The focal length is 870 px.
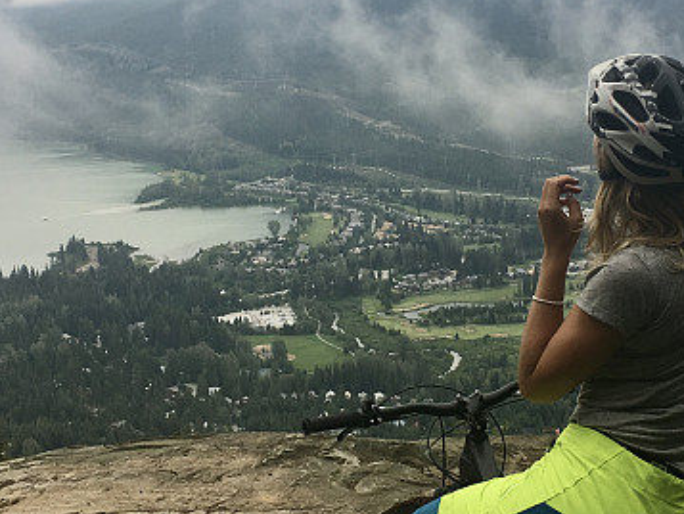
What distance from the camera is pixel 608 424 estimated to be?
261 cm

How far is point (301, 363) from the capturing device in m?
78.8

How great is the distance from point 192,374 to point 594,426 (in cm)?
7756

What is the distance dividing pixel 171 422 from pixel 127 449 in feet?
188

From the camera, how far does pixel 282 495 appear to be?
8001 millimetres

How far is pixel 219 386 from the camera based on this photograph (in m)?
73.7

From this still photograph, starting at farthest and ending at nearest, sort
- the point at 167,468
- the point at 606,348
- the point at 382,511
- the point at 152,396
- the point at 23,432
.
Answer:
the point at 152,396 > the point at 23,432 > the point at 167,468 > the point at 382,511 > the point at 606,348

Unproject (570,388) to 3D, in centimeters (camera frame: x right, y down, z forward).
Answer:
(69, 39, 261)

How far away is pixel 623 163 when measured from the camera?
2584 millimetres

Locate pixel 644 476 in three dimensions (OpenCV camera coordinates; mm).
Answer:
(885, 639, 2533)

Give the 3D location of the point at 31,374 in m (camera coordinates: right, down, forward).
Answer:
(-27.63, 10.47, 79.87)

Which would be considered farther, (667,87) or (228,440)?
(228,440)

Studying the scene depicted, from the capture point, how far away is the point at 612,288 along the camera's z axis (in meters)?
2.47

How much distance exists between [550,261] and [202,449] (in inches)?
285

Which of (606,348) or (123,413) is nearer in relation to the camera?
(606,348)

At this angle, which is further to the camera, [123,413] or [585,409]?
[123,413]

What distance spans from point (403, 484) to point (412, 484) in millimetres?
89

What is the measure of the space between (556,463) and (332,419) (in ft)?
3.38

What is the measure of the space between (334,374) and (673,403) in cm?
6915

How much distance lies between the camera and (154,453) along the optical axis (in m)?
9.40

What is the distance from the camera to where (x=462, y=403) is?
3.43 metres

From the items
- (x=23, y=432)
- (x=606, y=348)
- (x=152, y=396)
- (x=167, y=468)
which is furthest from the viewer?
(x=152, y=396)

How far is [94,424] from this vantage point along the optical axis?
64.3 meters
